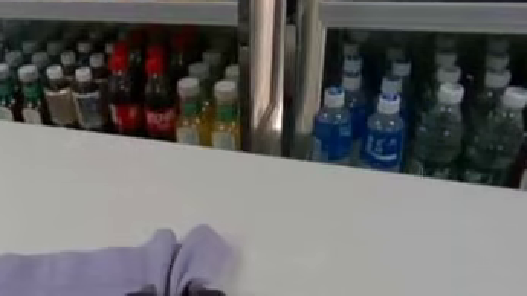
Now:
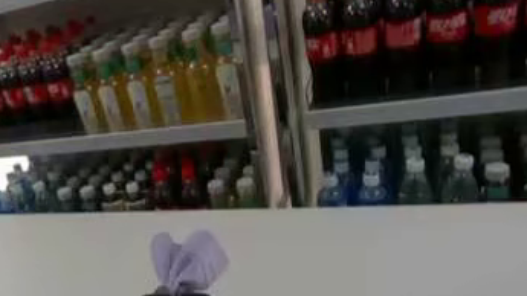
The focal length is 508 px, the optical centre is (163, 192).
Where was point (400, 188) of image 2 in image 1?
[422, 120]
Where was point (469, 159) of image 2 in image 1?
[525, 96]
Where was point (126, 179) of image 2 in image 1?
[78, 62]
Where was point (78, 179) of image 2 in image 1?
[20, 55]
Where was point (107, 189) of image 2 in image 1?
[52, 73]
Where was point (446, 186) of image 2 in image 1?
[484, 127]
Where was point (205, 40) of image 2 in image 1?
out of view
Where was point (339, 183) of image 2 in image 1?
[346, 104]
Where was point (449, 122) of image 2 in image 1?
[500, 41]
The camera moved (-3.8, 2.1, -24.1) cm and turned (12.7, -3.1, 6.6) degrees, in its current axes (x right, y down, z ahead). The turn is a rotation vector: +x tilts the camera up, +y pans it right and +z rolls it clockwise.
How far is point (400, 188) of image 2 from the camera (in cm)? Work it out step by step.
In image 1: (422, 120)
Lens distortion: small
Corrected for the turn = (422, 120) rotated by (-12.7, 3.1, -6.6) degrees = (450, 201)
Parallax in x = 450 - 400 = 50 px
Pixels from centre = 450 - 163 = 287 px
Depth = (focal length × move right - pixels from centre × move ahead) / parallax = (508 × (-3.8) - 287 × (-24.1)) / 50 = (-1930.4 - (-6916.7)) / 50 = 4986.3 / 50 = 99.7 cm
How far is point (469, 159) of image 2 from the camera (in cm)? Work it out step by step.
In image 1: (525, 96)
Lens distortion: small
Corrected for the turn = (525, 96) rotated by (-12.7, 3.1, -6.6) degrees = (550, 165)
Parallax in x = 550 - 469 = 81 px
Pixels from centre = 550 - 163 = 387 px
Depth = (focal length × move right - pixels from centre × move ahead) / parallax = (508 × (-3.8) - 387 × (-24.1)) / 81 = (-1930.4 - (-9326.7)) / 81 = 7396.3 / 81 = 91.3 cm
